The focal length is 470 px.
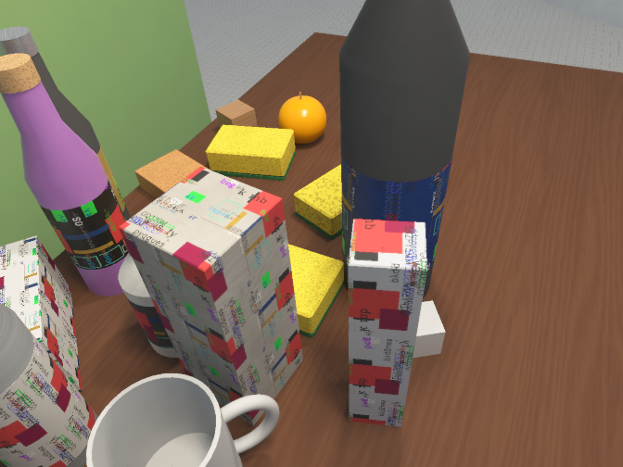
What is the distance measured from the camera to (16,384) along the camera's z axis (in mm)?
289

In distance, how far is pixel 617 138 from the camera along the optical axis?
0.64 metres

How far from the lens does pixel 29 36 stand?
39.2cm

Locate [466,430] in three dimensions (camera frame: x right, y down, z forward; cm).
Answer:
(12.1, 15.3, 36.5)

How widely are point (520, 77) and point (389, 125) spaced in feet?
1.91

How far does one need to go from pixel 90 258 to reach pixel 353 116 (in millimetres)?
284

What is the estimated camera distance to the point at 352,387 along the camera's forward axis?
0.34 m

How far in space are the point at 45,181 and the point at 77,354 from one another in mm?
159

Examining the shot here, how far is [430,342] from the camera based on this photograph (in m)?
0.40

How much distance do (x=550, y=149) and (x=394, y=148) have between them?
1.322 feet

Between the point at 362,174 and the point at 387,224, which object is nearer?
the point at 387,224

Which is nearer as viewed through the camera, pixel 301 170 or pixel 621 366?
pixel 621 366

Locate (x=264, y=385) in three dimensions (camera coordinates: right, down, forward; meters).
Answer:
(-0.036, 0.118, 0.368)

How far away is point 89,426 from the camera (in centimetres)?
36.4

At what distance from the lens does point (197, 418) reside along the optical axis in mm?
355

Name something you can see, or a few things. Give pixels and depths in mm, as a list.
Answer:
- box (383, 316): 276 mm
- mug (174, 426): 361 mm
- bottle (64, 176): 391 mm
- sponge (252, 152): 594 mm

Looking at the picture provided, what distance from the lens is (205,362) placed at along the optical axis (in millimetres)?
347
